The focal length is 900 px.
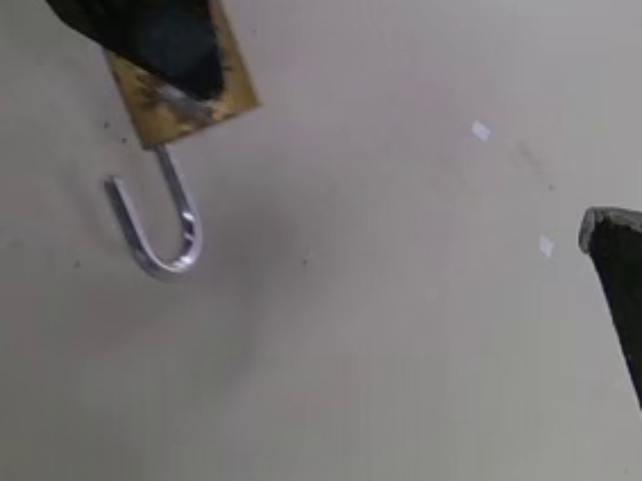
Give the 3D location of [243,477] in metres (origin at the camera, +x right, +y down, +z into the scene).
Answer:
(-0.015, 0.044, 0.171)

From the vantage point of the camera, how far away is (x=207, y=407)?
17.0 cm

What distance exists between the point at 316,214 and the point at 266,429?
0.05m

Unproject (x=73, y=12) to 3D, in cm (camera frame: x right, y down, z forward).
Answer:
(-4.0, -3.7, 14.0)

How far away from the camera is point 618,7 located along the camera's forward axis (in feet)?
0.94

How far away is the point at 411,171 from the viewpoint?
0.22 meters

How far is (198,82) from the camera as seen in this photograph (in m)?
0.15

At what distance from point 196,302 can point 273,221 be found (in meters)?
0.03

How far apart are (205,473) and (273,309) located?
0.118 feet

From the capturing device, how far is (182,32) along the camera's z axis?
146 millimetres

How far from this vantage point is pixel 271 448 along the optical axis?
176mm

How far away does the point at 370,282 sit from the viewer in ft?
0.66

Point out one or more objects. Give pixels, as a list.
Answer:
- thin silvery shackle (162,225)

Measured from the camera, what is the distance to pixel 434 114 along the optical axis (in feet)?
0.74
